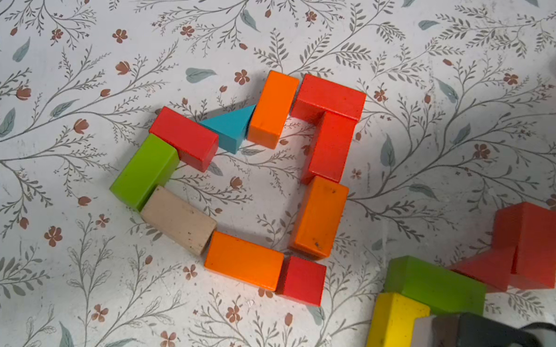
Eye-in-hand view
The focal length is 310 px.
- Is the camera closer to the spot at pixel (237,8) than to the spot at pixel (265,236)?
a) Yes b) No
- b) No
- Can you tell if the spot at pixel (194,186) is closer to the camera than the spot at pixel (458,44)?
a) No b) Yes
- b) Yes
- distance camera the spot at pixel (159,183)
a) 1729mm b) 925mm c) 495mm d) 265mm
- d) 265mm
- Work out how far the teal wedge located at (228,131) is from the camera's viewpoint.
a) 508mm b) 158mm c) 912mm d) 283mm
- d) 283mm
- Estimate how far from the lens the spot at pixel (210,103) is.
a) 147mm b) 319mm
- b) 319mm
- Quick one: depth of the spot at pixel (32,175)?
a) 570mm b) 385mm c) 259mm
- c) 259mm
